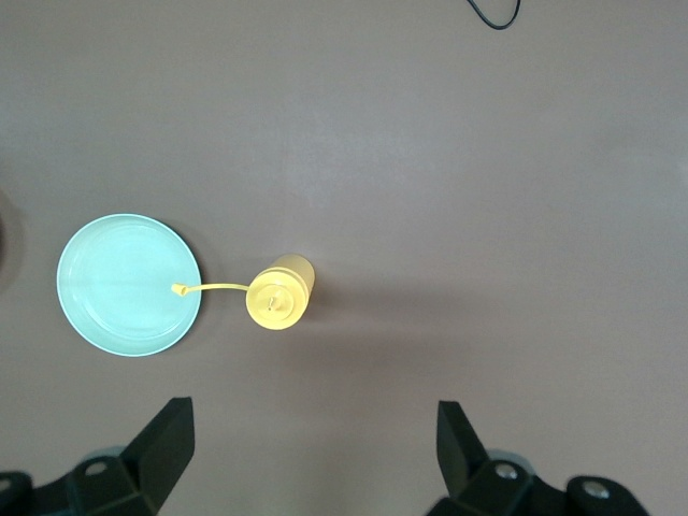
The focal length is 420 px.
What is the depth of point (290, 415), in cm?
61.3
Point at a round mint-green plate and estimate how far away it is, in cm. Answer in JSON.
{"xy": [120, 266], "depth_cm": 57.8}
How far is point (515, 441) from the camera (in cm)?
61.8
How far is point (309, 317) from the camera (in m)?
0.595
